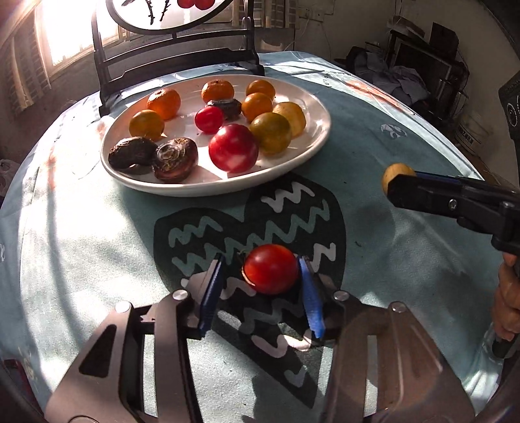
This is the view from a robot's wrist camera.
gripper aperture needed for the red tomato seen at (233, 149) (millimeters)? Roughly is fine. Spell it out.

Thirty-eight millimetres.

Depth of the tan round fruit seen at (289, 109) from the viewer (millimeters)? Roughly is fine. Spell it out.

One hundred eighty-one millimetres.

